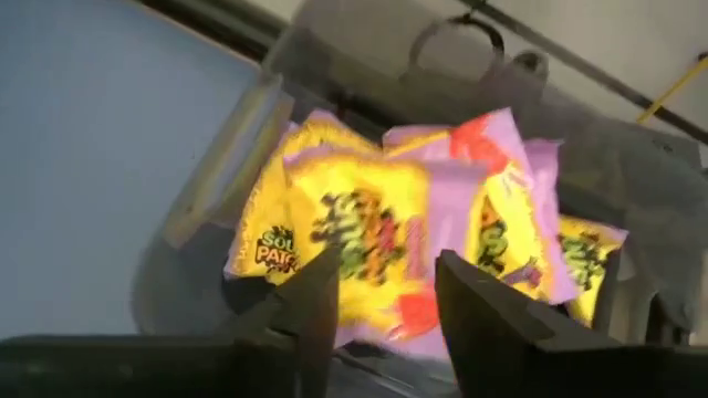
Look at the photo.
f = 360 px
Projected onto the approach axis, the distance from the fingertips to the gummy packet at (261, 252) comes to 0.026 m.
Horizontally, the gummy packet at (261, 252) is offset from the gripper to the left.
